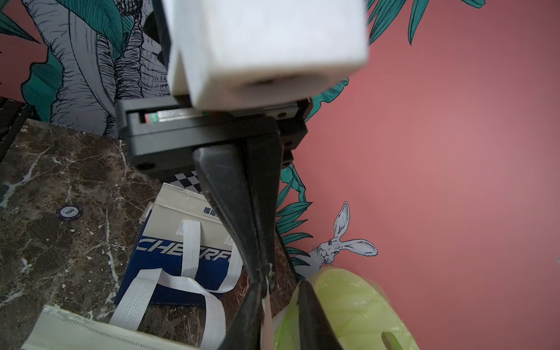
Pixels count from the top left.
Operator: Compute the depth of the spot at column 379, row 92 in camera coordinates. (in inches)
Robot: It's 23.7in away.
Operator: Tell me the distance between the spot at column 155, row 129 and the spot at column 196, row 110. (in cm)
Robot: About 2.0cm.
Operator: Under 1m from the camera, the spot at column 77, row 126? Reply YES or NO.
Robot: YES
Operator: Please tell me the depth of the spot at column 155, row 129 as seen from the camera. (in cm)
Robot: Depth: 9.0cm.
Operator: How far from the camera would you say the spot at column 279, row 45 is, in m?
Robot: 0.033m.
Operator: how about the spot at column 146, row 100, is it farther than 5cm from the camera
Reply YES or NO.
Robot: YES
